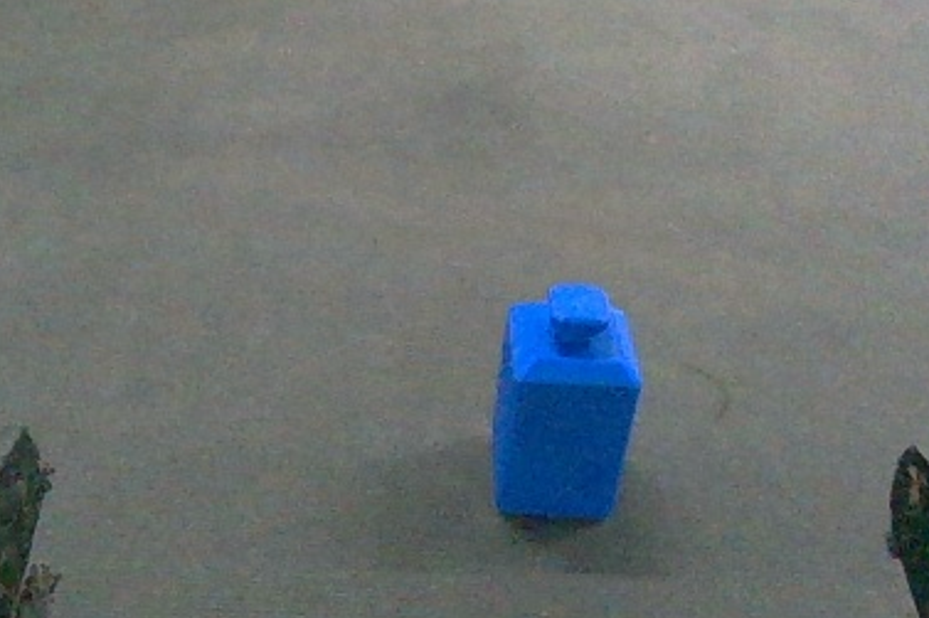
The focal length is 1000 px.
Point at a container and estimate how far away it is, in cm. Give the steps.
Pixel: (567, 370)
Edges: (499, 394), (633, 411)
Span in the image = sqrt((633 - 499)**2 + (411 - 394)**2) = 135 px
True span ~ 4.8 cm
Distance = focal length * true span / span in the image = 1000 * 4.8 / 135 = 35.6 cm
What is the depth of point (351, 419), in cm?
43.4
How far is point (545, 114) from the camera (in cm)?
73.9
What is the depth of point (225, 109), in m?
0.725
